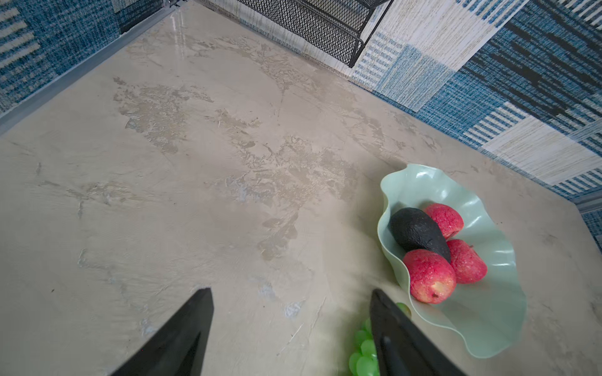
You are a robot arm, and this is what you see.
Along the camera's axes (x right, y forward, z up), how many cm is the red apple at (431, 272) from the gripper's fingertips in x, in y, and in z? Make each value positive if it lies on that axis's positive side of the fingertips.
=> (16.3, 14.6, -4.6)
What are the coordinates, in cm, of the avocado in a camera-centered frame with axes x right, y forward, z up?
=> (17.0, 28.5, -6.0)
